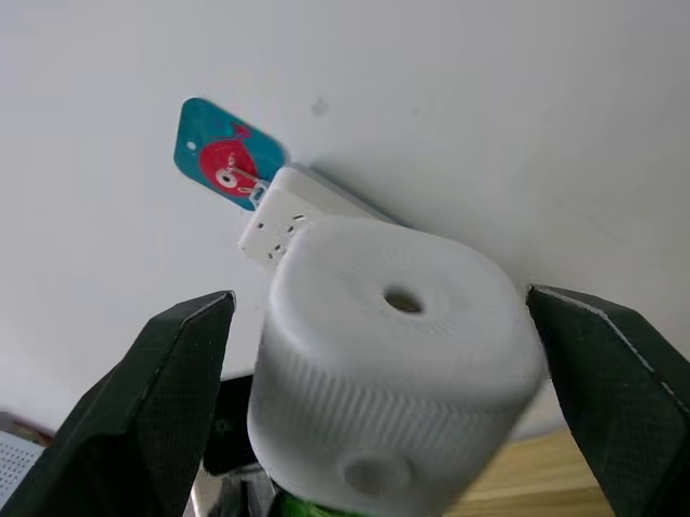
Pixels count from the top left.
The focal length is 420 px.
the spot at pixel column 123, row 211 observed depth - 37.5cm
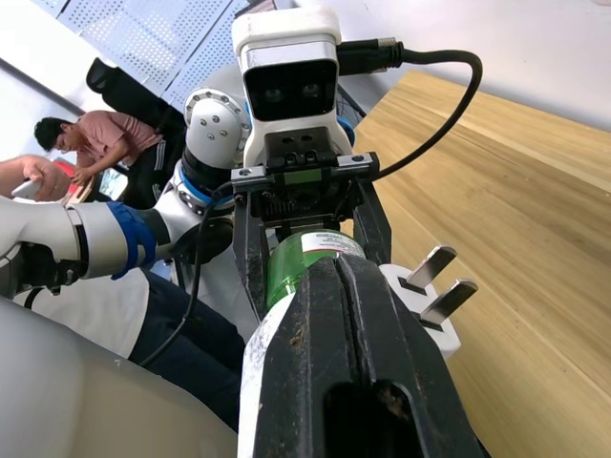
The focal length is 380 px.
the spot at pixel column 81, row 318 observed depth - 68.9cm
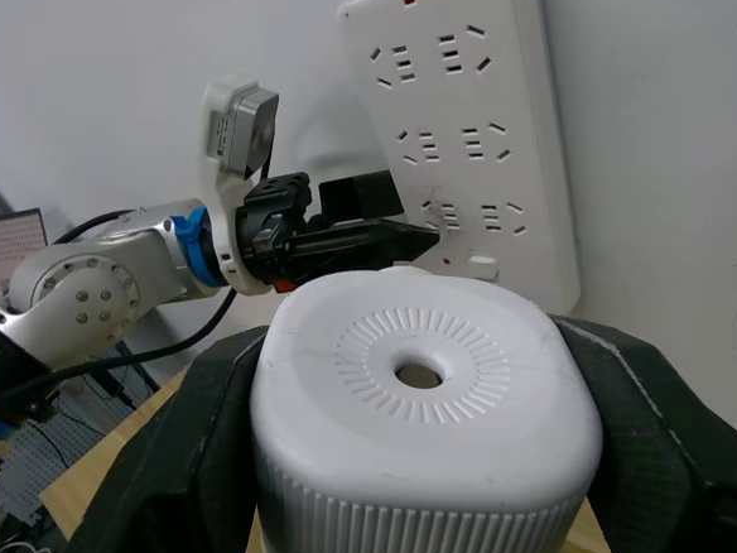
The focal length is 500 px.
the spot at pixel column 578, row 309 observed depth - 29.3cm
